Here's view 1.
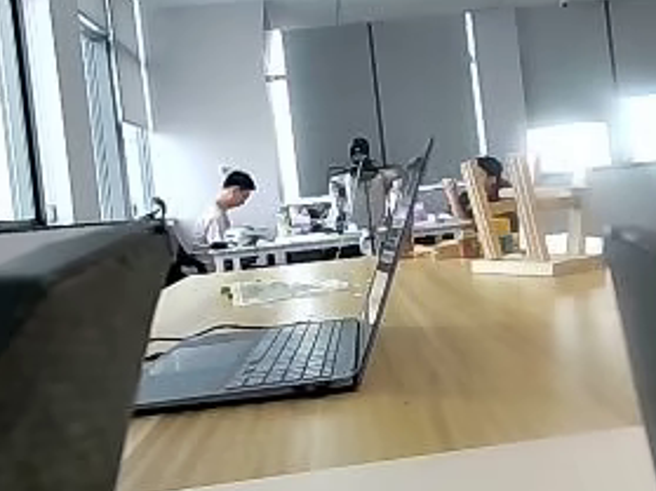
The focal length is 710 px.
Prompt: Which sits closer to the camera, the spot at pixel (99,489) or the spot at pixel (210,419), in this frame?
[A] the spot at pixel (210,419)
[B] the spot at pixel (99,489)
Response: B

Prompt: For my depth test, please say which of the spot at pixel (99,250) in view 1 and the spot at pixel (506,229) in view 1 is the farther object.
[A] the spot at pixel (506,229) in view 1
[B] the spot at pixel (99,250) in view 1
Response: A

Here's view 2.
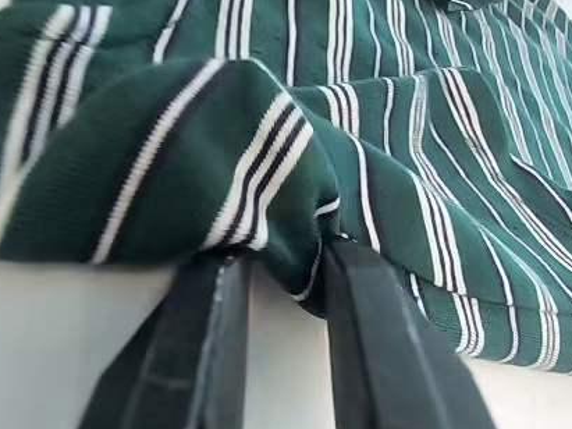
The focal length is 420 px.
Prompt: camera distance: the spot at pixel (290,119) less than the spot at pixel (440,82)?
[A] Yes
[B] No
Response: A

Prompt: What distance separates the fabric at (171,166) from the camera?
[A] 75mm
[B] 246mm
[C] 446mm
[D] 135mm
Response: A

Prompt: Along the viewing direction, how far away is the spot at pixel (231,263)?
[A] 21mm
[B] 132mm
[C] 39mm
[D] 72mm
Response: D

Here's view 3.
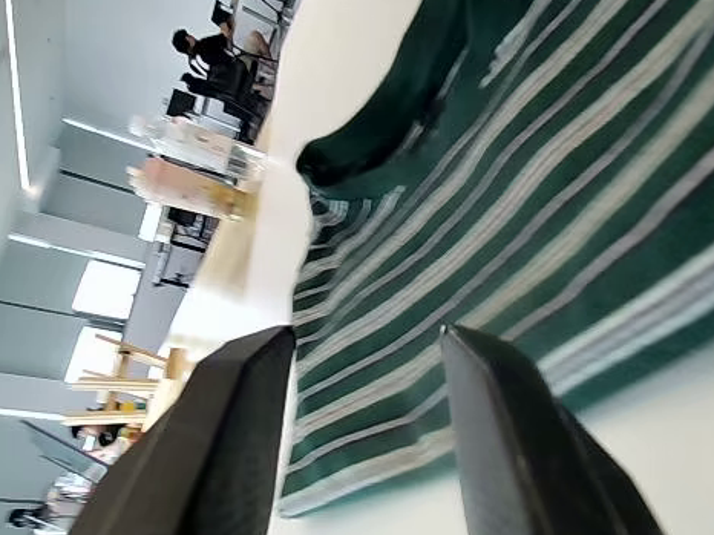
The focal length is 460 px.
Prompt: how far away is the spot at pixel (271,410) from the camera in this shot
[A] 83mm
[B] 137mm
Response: A

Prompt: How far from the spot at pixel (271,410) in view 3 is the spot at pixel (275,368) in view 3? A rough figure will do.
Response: 7mm

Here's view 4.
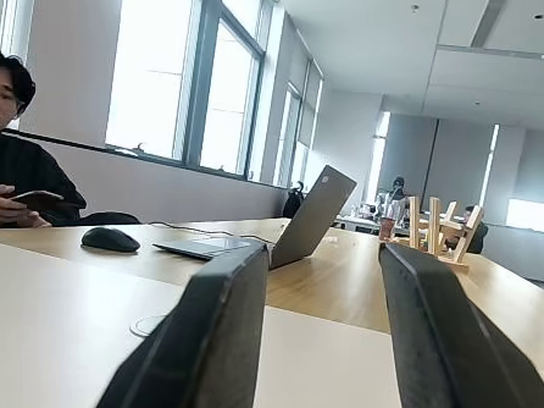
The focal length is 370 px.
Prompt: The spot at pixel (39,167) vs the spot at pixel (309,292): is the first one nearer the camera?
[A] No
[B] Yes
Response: A

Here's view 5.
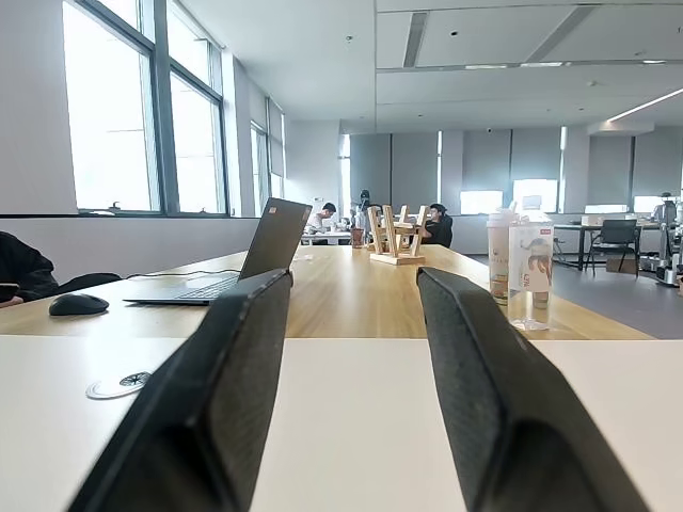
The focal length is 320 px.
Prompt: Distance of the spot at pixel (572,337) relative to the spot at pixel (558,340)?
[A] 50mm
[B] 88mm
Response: A

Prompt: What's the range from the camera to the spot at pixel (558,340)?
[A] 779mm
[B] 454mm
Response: B

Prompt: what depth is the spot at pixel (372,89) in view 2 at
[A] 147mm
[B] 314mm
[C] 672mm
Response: A

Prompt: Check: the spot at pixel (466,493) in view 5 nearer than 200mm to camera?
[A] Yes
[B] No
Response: A

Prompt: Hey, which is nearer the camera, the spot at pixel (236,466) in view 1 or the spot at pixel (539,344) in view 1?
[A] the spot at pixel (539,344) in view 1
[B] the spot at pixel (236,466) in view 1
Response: B

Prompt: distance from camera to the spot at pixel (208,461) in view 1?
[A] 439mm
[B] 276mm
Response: A

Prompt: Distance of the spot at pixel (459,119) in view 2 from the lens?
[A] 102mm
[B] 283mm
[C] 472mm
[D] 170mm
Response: D

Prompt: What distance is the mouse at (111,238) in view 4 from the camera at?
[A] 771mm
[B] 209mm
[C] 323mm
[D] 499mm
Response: A

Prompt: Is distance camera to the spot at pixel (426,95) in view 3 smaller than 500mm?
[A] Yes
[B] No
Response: A

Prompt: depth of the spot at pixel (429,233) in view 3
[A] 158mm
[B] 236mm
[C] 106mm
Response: B

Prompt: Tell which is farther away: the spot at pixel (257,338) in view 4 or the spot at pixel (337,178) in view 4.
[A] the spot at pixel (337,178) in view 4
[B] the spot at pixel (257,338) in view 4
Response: A

